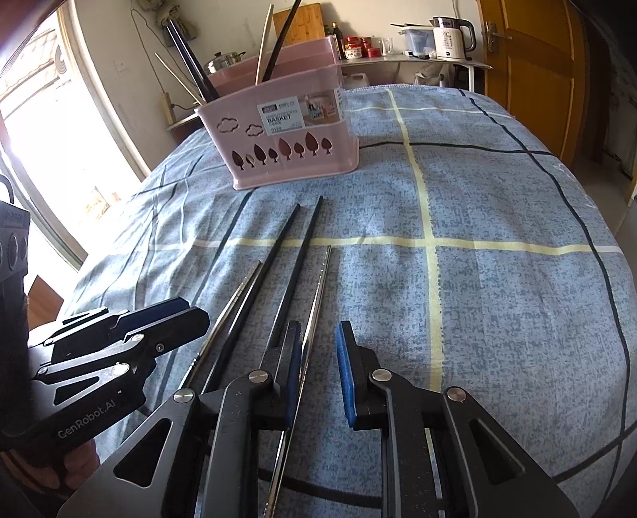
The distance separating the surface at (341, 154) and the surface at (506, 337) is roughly 0.21 metres.
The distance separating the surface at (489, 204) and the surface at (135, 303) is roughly 0.33 metres.
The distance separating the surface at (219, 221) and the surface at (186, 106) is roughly 1.67 metres.
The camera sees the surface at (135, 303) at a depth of 0.19 metres.
